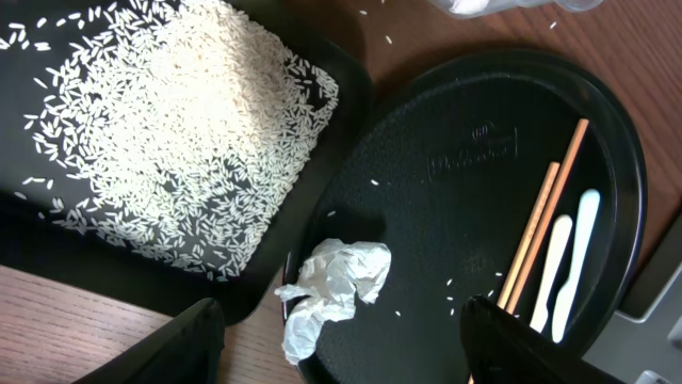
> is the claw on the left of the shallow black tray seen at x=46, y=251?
Nope
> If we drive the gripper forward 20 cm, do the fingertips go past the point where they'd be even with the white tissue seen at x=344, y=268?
Yep
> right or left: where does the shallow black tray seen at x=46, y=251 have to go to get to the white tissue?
Right
